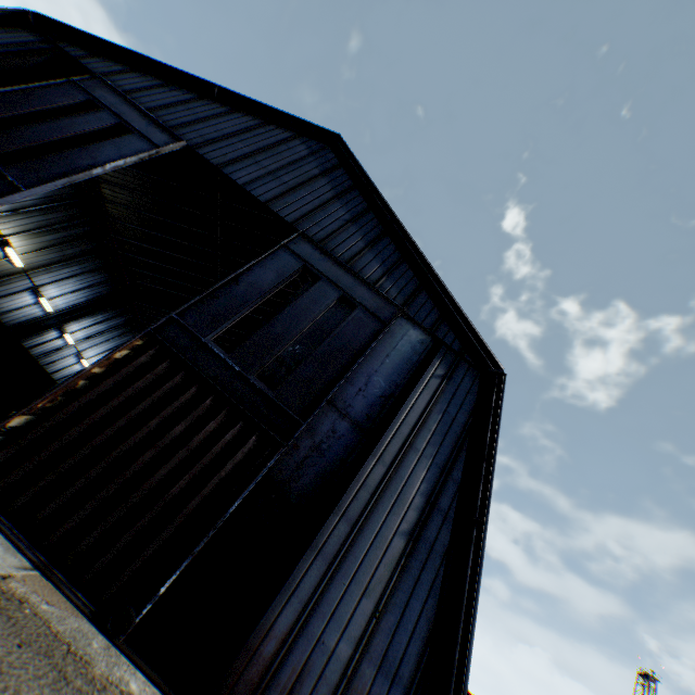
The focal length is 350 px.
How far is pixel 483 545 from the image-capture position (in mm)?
8430

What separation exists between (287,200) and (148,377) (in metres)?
8.48

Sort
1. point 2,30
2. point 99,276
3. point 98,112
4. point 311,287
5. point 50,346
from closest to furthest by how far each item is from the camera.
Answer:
point 311,287 < point 98,112 < point 2,30 < point 99,276 < point 50,346

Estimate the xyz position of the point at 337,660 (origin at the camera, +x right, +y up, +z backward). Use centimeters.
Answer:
(-20, -612, -679)

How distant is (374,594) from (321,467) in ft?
9.45

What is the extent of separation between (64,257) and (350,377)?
76.7ft

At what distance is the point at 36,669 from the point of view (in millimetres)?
3725

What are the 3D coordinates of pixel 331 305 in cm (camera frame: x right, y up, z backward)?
(-51, 135, -1121)

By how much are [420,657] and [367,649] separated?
118cm

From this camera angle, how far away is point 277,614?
6879mm

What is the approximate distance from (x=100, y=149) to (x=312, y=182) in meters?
7.33

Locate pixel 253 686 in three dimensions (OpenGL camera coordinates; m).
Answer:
(-1.69, -6.11, -6.25)

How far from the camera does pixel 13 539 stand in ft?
19.8

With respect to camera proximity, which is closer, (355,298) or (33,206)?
(355,298)

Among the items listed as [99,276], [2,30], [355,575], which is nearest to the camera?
[355,575]

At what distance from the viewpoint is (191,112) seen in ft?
47.1

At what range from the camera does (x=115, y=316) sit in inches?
1164

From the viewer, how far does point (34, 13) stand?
1398 centimetres

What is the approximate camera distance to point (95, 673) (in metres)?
4.55

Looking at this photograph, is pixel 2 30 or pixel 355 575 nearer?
pixel 355 575

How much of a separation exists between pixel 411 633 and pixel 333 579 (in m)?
1.98

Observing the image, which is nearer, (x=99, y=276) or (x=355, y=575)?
(x=355, y=575)

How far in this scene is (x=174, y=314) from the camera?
30.3 feet
